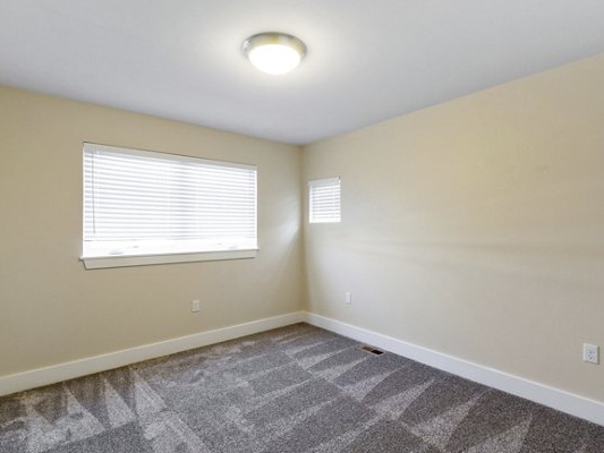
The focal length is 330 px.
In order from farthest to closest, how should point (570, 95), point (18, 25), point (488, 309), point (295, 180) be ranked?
point (295, 180), point (488, 309), point (570, 95), point (18, 25)

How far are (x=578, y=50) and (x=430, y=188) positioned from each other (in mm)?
1326

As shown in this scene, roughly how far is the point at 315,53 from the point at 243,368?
255 centimetres

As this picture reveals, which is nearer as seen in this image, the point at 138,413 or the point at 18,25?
the point at 18,25

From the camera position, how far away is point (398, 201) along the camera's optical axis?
3.18 meters

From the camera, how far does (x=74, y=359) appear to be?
2.78m

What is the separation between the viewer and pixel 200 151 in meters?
3.46

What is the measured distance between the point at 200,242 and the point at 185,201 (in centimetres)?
47

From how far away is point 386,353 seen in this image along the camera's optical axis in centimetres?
319

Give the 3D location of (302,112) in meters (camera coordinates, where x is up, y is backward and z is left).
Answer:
(1.06, -3.04, 0.00)

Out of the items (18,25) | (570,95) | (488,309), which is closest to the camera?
(18,25)

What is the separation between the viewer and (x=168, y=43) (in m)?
1.92

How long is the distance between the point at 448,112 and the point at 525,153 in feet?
2.40

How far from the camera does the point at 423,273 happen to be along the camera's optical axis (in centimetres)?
298

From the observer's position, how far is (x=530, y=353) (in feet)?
7.61

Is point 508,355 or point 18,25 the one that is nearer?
point 18,25

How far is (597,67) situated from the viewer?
2.02 meters

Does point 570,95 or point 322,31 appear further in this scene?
point 570,95

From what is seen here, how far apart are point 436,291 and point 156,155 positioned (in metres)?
2.89

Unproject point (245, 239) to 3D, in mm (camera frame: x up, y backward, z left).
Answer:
(-152, -3869, 661)

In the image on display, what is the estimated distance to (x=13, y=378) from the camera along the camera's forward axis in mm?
2535

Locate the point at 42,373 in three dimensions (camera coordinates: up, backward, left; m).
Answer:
(-1.16, -2.65, 2.04)

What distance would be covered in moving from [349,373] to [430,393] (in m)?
0.65
